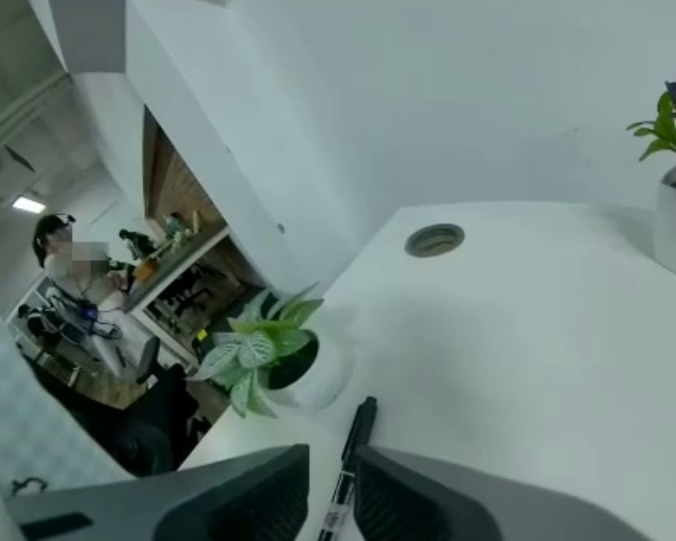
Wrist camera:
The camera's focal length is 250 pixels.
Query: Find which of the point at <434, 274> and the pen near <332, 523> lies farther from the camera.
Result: the point at <434, 274>
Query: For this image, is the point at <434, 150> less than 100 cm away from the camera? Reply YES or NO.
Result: YES
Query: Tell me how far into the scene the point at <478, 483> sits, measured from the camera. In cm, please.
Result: 5.5 cm
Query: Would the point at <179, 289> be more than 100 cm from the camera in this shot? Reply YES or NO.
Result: YES
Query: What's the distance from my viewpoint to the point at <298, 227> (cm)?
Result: 69.6 cm
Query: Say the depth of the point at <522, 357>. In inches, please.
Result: 5.6 in
